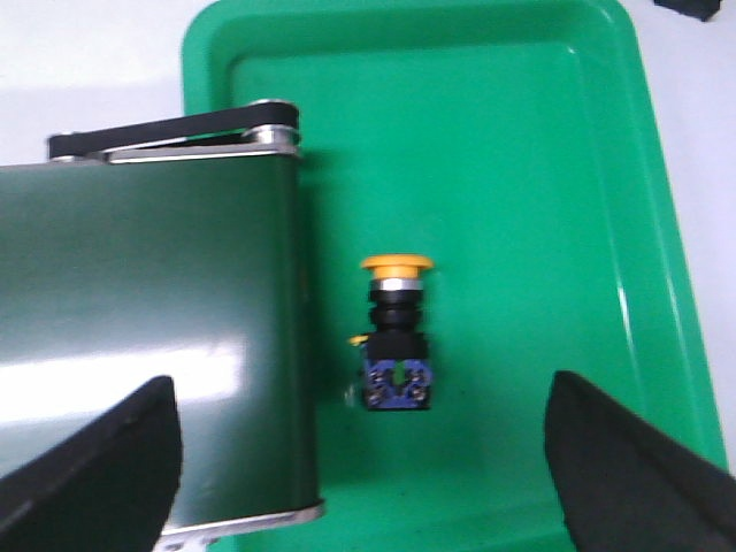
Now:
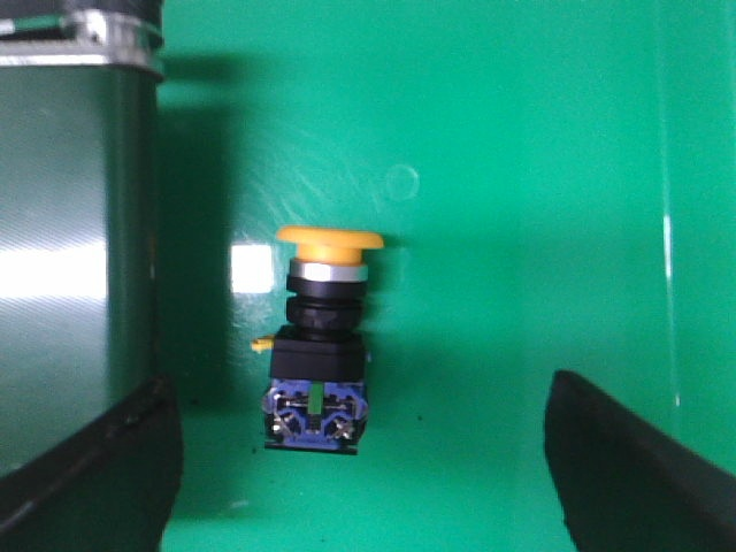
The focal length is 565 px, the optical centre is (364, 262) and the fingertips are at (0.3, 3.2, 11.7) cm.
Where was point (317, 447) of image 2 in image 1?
[403, 407]
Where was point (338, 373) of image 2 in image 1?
[413, 352]
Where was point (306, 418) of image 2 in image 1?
[393, 387]
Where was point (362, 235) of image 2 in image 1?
[420, 257]
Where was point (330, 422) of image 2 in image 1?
[409, 389]
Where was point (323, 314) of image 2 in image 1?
[399, 312]
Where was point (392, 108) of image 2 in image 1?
[421, 178]
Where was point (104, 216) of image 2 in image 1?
[275, 253]
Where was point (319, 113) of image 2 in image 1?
[373, 184]
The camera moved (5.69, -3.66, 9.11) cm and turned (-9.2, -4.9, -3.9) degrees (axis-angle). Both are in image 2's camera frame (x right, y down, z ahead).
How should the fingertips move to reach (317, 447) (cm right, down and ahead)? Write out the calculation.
In image 1: (403, 407)
Lens distortion: small
Corrected for the turn = (403, 407) rotated by (9.2, 4.9, 3.9) degrees = (443, 318)
Parallax in y = 318 - 447 = -129 px
Pixels from centre = 318 - 262 = 56 px
Depth = (focal length * move down - pixels from centre * move ahead) / parallax = (565 * (-3.66) - 56 * 9.11) / (-129) = (-2067.9 - 510.16) / (-129) = -2578.06 / (-129) = 20.0 cm
Right of the camera = (x - centre x) * depth / focal length = (317 - 364) * 20.0 / 565 = -1.7 cm
Down from the camera = (y - centre y) * depth / focal length = (447 - 262) * 20.0 / 565 = 6.5 cm
Offset = (right, down, depth) - fingertips = (-1.7, 6.5, 20.0) - (0.3, 3.2, 11.7) = (-2.0, 3.3, 8.3) cm
Would closing now pinch that exact spot? no
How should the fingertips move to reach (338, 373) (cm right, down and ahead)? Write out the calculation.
In image 1: (413, 352)
Lens distortion: small
Corrected for the turn = (413, 352) rotated by (9.2, 4.9, 3.9) degrees = (458, 266)
Parallax in x = 458 - 338 = 120 px
Pixels from centre = 458 - 364 = 94 px
Depth = (focal length * move right - pixels from centre * move ahead) / parallax = (565 * 5.69 - 94 * 9.11) / 120 = (3214.85 - 856.34) / 120 = 2358.51 / 120 = 19.7 cm
Right of the camera = (x - centre x) * depth / focal length = (338 - 364) * 19.7 / 565 = -0.9 cm
Down from the camera = (y - centre y) * depth / focal length = (373 - 262) * 19.7 / 565 = 3.9 cm
Offset = (right, down, depth) - fingertips = (-0.9, 3.9, 19.7) - (0.3, 3.2, 11.7) = (-1.2, 0.7, 8.0) cm
Would closing now pinch that exact spot? no
